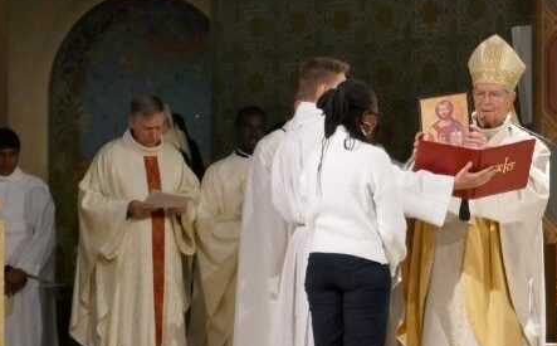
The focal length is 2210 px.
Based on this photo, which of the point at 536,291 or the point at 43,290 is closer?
the point at 536,291

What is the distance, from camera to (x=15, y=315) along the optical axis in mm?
13096

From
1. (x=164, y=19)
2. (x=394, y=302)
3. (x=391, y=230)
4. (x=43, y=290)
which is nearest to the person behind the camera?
(x=391, y=230)

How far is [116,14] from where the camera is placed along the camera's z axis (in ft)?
56.0

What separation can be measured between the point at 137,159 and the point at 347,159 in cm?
274

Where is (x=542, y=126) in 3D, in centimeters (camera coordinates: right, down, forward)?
(140, -25, 1176)

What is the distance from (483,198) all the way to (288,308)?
3.22 ft

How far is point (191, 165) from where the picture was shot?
12522 millimetres

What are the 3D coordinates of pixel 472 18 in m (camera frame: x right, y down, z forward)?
(1.12, -0.90, 12.90)

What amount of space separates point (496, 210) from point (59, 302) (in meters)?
4.48

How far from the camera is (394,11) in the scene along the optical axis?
43.7 feet

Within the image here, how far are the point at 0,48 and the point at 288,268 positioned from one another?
637 centimetres

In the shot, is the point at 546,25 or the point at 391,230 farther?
the point at 546,25

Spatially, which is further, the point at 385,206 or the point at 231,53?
the point at 231,53

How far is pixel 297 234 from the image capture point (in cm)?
976

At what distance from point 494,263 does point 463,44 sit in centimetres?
340

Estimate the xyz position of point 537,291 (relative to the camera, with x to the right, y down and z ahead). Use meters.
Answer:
(1.14, 0.52, 9.83)

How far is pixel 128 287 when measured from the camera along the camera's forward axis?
11.3m

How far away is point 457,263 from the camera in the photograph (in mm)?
9690

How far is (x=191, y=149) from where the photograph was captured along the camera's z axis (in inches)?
502

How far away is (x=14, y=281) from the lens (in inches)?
504

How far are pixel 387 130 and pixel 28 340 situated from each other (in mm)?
2481

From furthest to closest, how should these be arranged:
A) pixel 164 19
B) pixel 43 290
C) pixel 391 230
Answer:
pixel 164 19 → pixel 43 290 → pixel 391 230
